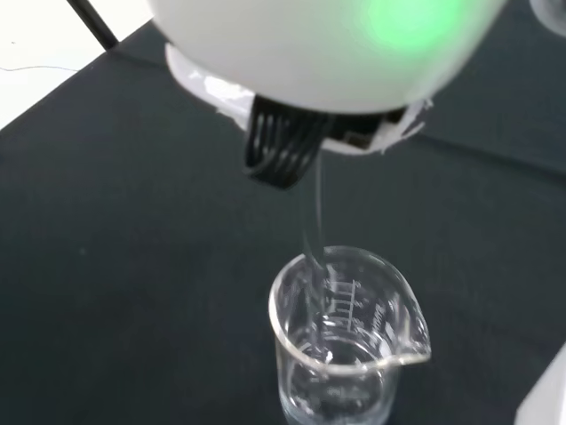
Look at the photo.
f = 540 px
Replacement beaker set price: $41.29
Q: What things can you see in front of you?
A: I can see a clear glass beaker, a dark surface, and a white device with a green glow and a black ribbed part.
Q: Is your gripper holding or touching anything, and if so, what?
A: I can't see my gripper clearly enough to tell whether it is holding or touching anything.
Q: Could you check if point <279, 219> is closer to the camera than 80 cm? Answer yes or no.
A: Yes.
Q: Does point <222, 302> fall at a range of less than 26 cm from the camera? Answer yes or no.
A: No.
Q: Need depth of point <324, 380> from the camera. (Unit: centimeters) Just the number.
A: 23.2
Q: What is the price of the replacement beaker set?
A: The replacement beaker set costs $41.29.
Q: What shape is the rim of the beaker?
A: The rim is round, with a pointed pouring spout on one side.
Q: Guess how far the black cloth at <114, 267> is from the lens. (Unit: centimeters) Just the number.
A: 38.3
